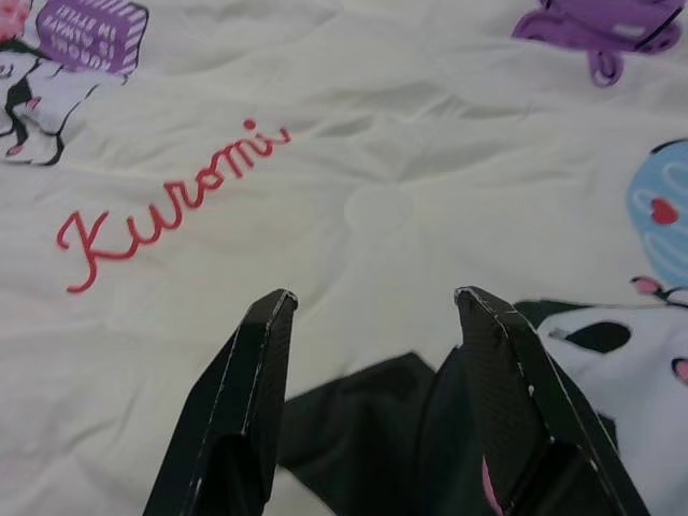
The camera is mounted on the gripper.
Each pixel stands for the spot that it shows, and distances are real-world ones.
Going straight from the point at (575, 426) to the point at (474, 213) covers 15.4 cm.
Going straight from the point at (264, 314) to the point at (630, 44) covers 30.1 cm.
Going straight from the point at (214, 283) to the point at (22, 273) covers 11.1 cm.
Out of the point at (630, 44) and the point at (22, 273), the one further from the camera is the point at (630, 44).
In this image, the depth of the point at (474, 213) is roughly 21.2 cm.
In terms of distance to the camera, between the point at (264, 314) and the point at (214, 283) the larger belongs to the point at (214, 283).
